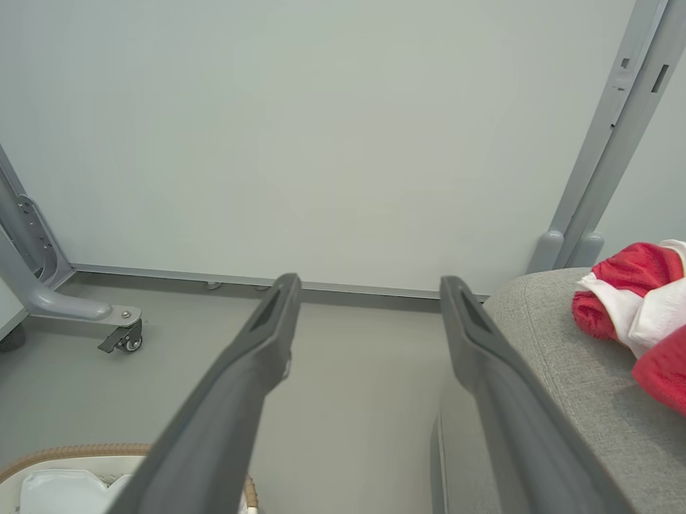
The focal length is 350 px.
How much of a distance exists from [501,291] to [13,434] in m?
0.75

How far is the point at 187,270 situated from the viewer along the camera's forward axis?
72.5 cm

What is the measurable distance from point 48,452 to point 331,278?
1.535 ft

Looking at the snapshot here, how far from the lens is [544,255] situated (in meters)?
0.59

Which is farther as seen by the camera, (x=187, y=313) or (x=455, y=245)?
(x=187, y=313)

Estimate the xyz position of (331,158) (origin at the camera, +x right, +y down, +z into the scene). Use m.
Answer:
(-0.016, -0.154, 0.549)

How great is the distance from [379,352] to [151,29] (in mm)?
617

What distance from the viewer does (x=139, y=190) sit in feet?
2.04

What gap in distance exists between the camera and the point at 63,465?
1.243 feet

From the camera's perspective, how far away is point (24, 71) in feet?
1.70

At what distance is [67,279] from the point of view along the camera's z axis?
2.467 ft

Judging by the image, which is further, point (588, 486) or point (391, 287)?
point (391, 287)

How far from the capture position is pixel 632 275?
0.747ft

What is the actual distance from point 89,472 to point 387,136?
0.56 m

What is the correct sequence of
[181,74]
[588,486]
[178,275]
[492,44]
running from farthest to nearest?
[178,275] → [181,74] → [492,44] → [588,486]

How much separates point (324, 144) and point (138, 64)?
0.28 m

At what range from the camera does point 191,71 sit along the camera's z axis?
495 millimetres

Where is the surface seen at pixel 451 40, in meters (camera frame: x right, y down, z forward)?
(0.139, -0.278, 0.436)

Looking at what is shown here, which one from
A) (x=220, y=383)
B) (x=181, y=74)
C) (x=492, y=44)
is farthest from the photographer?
(x=181, y=74)

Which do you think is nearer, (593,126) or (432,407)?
(593,126)

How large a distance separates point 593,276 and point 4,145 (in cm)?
87.1

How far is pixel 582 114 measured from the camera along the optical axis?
0.47 m

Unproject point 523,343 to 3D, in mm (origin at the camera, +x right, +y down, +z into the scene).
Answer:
(152, 72, 286)
